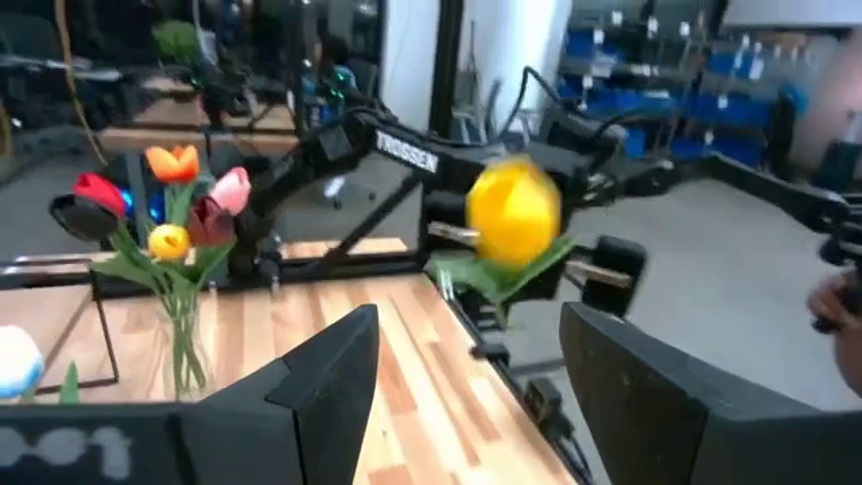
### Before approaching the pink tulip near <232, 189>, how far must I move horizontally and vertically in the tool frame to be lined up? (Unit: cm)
Left by 20.0 centimetres, then down by 3.3 centimetres

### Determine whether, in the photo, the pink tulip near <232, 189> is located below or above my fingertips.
Above

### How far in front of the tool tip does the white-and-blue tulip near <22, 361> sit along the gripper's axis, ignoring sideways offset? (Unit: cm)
15.0 centimetres

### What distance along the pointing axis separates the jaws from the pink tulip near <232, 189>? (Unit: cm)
30.4 centimetres

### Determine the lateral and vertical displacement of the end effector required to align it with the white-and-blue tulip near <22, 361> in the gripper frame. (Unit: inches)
Left by 11.4 inches, then down by 4.6 inches

